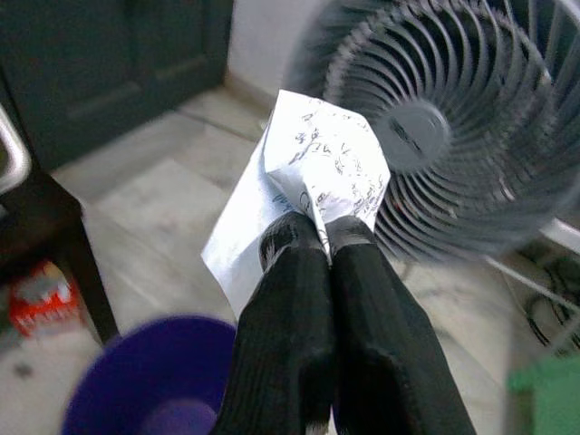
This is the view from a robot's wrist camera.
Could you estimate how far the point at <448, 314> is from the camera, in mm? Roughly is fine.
955 millimeters
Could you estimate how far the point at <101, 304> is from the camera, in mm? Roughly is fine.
654 millimeters
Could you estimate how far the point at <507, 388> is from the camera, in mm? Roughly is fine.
869 millimeters
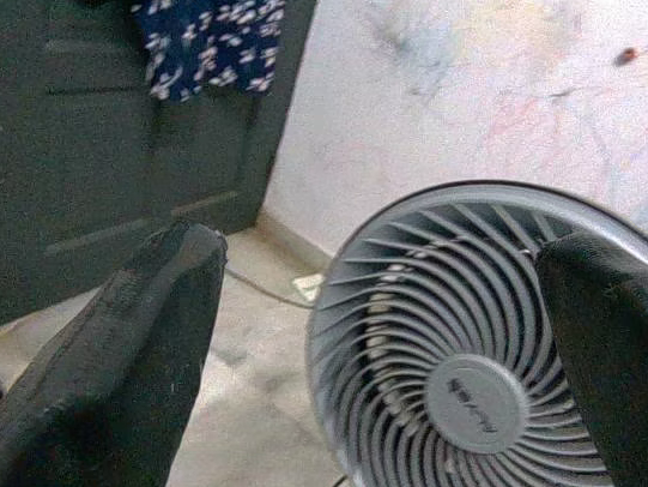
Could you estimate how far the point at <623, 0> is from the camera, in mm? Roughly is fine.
859 millimeters
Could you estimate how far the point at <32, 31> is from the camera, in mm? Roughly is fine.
766 millimeters
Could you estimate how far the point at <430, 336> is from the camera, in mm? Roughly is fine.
311 millimeters
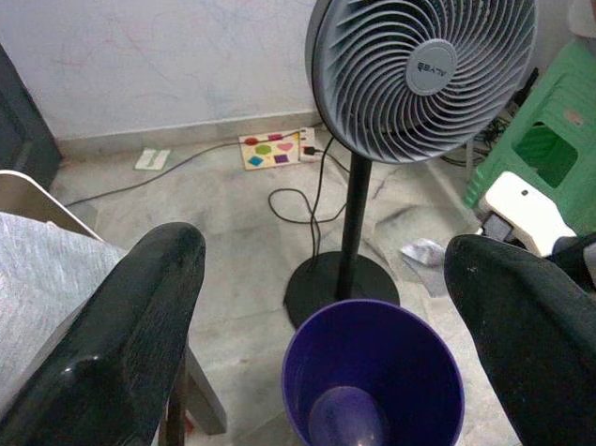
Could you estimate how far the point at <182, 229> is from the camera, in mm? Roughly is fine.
96 millimeters
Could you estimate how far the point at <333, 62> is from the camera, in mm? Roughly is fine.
412 millimeters
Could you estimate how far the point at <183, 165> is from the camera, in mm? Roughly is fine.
1262 millimeters
